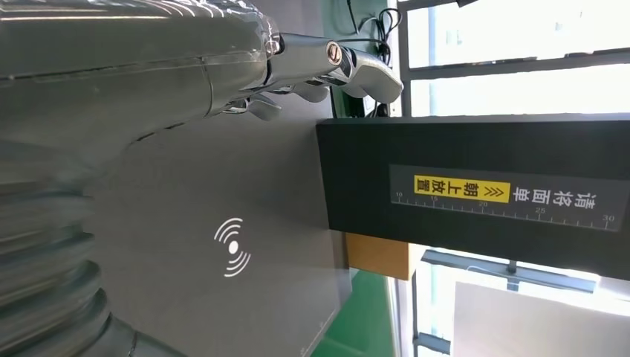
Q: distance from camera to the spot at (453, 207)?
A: about 323 millimeters
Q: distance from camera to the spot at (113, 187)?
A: about 177 millimeters
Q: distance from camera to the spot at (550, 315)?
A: about 1933 millimeters
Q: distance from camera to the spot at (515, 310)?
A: about 2003 millimeters
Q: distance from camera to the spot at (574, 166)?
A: about 259 millimeters
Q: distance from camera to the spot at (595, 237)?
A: about 270 millimeters
